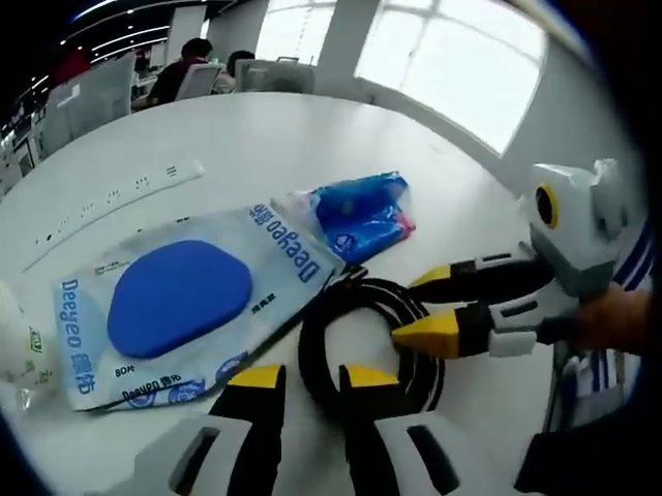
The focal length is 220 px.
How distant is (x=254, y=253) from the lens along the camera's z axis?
6.60 inches

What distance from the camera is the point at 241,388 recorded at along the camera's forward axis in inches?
3.06

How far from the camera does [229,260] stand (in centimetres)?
15.5

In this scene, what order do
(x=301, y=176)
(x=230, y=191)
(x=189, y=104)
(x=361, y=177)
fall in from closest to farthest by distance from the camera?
(x=230, y=191), (x=301, y=176), (x=361, y=177), (x=189, y=104)

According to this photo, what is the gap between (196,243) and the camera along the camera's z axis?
15.5 cm

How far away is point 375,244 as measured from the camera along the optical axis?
20.6 cm

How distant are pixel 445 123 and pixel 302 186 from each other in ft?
7.27

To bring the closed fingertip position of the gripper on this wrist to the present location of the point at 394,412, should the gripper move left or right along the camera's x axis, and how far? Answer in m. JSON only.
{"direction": "right", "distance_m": 0.026}

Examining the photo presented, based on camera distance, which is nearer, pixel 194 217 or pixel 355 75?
pixel 194 217

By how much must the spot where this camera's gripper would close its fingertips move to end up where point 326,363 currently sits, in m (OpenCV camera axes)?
(0.004, 0.013, 0.001)

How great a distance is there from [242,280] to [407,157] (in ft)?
1.50

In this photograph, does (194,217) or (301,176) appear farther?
(301,176)

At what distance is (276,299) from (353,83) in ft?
9.77

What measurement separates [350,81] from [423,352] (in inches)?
119.25

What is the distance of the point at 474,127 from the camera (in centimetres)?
142.5

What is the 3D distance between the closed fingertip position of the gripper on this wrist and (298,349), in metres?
0.01

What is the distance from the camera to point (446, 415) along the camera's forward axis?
122mm

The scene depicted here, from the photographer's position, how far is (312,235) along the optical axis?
0.18 m

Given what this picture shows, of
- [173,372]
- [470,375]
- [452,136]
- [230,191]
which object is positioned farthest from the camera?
[452,136]

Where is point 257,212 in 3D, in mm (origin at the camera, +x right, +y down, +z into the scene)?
(-62, -44, 191)

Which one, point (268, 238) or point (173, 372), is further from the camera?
point (268, 238)

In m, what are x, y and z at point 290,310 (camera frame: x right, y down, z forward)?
(-0.023, 0.034, 0.145)

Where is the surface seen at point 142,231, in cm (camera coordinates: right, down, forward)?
(-16.4, -2.6, 14.6)

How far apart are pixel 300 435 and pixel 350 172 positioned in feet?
1.06

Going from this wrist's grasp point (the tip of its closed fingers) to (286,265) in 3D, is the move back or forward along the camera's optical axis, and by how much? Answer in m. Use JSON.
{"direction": "forward", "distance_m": 0.040}

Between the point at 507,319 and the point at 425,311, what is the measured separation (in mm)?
83

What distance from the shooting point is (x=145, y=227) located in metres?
0.16
